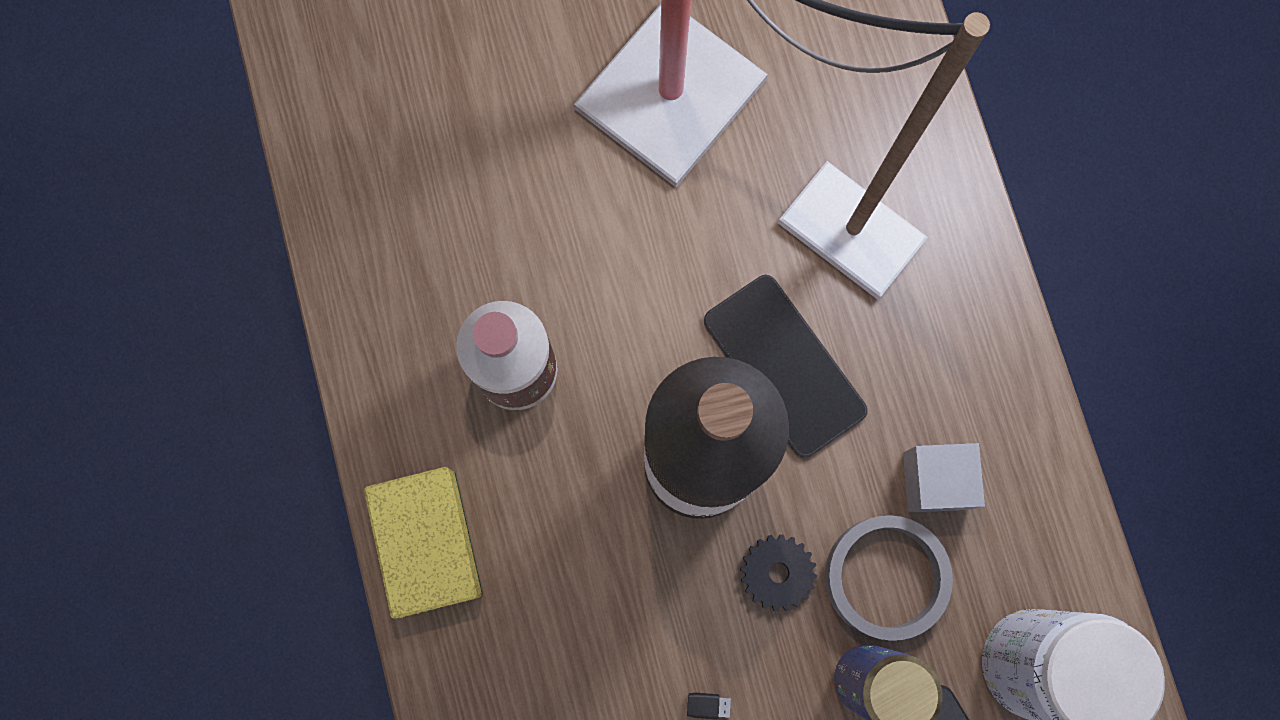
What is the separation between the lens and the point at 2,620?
1757 millimetres

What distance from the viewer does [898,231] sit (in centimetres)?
99.0

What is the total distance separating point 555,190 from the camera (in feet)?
3.321

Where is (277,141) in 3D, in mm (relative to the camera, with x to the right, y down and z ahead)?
(-303, -183, 1020)

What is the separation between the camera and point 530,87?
1.028 meters

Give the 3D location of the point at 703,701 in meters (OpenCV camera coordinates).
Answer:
(0.048, 0.261, 0.931)

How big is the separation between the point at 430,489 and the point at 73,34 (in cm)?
137.0

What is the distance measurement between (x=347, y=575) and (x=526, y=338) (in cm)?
102.1

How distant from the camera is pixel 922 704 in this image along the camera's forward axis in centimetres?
80.9

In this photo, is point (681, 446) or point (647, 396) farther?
point (647, 396)

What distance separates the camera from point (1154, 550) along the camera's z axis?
1.773m

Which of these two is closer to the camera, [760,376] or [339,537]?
[760,376]

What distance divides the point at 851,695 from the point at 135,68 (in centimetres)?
156.5

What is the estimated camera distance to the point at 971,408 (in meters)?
0.980

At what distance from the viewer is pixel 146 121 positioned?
1.890 m

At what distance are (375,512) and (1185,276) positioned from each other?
139.8 centimetres
